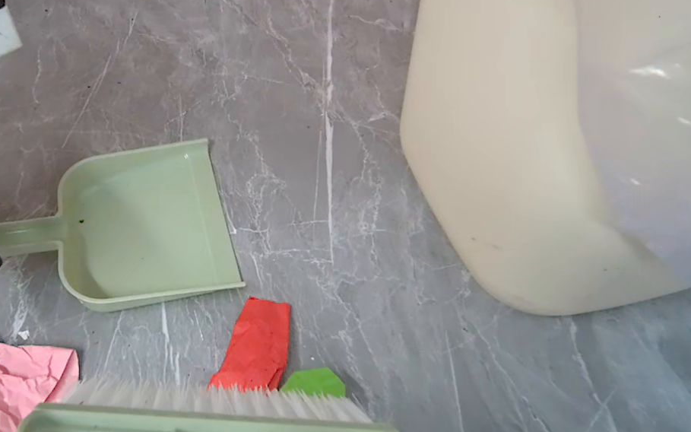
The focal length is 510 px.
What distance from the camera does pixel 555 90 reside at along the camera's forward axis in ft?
0.75

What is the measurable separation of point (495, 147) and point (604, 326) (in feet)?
0.45

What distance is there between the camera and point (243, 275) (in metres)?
0.34

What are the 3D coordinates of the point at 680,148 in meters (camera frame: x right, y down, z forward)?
(0.097, -0.019, 0.186)

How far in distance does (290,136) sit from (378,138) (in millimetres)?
69

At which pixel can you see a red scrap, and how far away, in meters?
(253, 342), 0.296 meters

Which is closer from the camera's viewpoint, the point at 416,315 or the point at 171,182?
the point at 416,315

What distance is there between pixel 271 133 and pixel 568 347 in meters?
0.24

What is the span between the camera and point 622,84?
0.18 m

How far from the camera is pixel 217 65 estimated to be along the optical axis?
45.8 centimetres

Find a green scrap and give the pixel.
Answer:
[314,384]

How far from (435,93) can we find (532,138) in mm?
88

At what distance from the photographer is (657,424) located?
31.5 centimetres

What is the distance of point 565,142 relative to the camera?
23.7 cm

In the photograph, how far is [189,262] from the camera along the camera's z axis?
1.100 ft

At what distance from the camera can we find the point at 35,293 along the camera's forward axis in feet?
1.01

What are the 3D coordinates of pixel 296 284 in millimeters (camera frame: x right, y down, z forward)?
(-35, 41, 337)

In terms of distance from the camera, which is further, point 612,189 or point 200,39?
point 200,39

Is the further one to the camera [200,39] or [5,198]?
[200,39]
